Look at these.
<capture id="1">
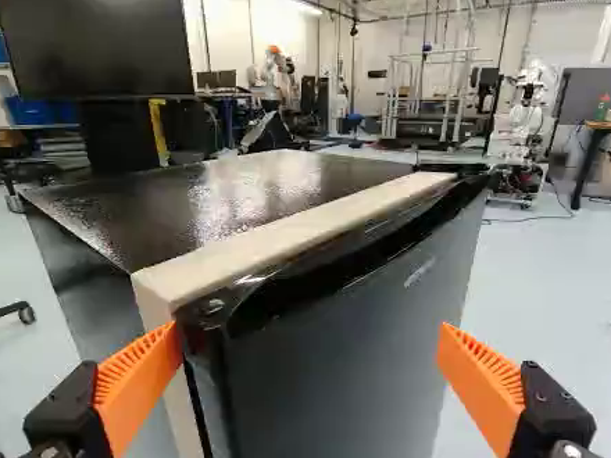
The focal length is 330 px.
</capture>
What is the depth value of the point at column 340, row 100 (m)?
9.0 meters
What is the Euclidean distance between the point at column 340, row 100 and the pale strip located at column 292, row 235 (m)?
9.4 meters
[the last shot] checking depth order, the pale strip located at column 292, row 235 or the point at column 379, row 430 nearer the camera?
the pale strip located at column 292, row 235
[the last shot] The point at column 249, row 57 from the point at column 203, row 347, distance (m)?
8.0 meters
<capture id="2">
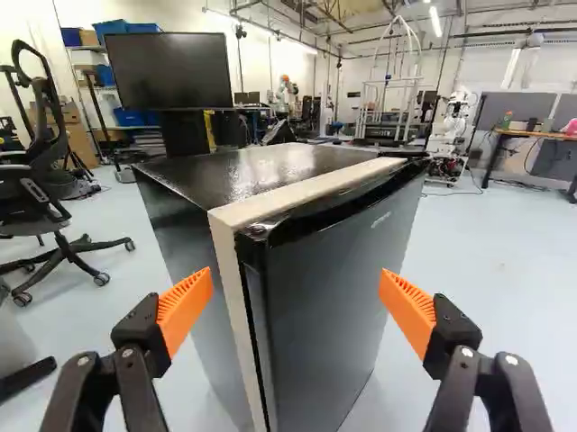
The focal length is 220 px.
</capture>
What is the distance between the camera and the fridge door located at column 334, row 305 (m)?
0.3 meters
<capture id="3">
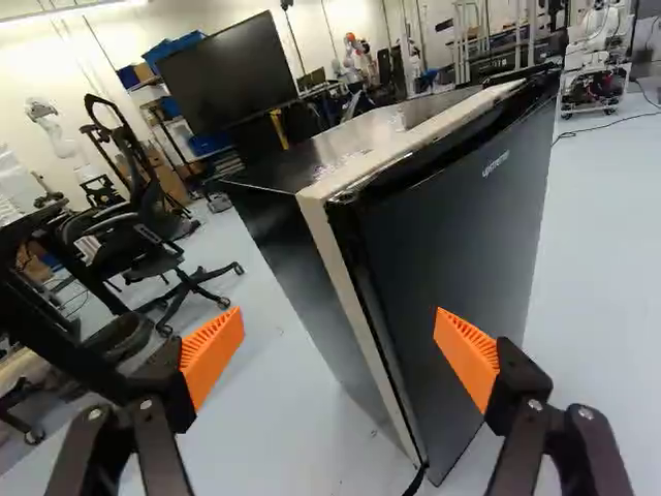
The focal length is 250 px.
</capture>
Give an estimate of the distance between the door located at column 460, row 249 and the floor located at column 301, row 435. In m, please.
0.8 meters
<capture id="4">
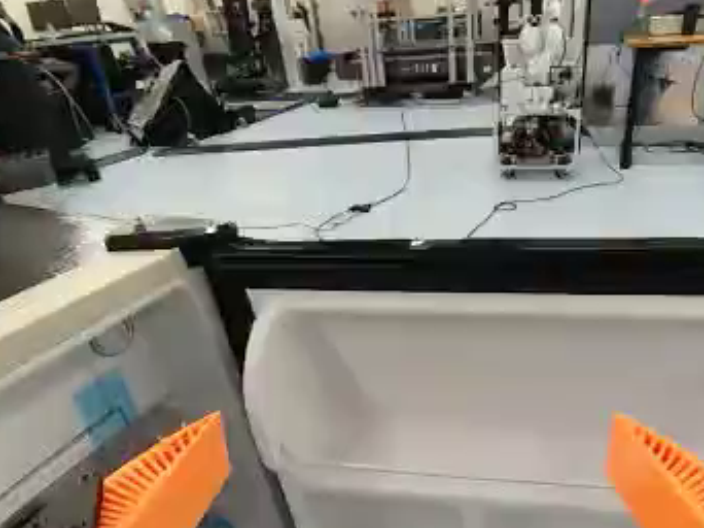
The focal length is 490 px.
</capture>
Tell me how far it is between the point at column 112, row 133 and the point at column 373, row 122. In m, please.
3.0 meters
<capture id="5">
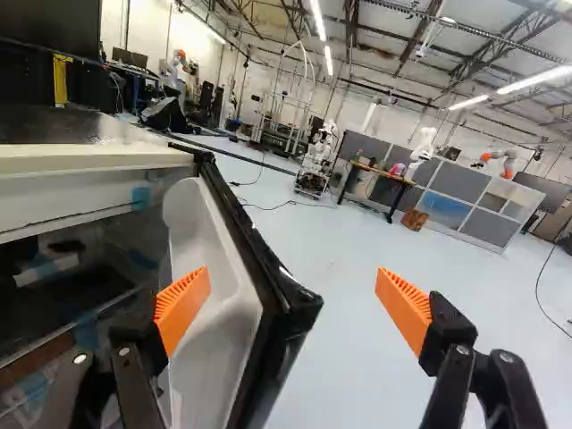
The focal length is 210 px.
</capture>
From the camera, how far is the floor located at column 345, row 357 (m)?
1.1 meters
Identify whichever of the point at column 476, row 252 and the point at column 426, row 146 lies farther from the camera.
the point at column 476, row 252
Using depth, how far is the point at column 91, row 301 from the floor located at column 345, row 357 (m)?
1.1 meters
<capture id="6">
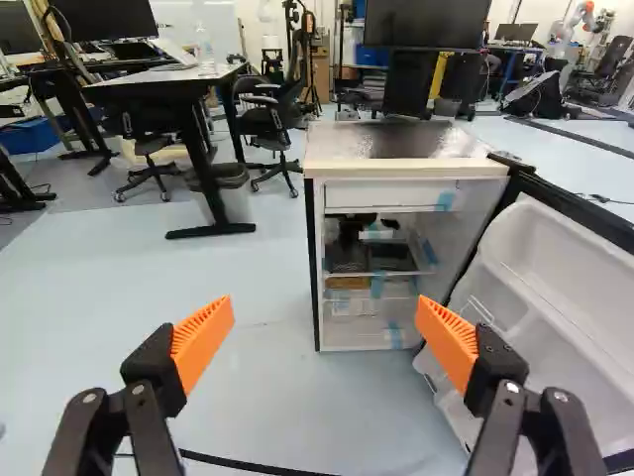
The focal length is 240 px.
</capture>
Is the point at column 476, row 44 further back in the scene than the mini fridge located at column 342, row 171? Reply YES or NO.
YES
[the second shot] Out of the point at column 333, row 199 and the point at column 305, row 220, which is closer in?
the point at column 305, row 220
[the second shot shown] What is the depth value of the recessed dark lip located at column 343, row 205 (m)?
0.3 meters
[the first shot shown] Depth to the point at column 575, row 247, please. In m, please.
2.2 meters
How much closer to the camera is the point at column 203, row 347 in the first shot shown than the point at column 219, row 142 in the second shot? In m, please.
4.1 meters
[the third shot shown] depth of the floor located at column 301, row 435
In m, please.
0.7 meters
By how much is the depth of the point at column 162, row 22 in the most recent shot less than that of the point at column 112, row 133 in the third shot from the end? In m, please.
3.0 meters
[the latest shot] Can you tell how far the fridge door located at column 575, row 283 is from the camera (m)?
0.4 meters
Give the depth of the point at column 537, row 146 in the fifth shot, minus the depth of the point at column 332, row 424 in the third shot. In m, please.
6.0 meters
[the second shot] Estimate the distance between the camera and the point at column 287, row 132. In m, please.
5.2 meters
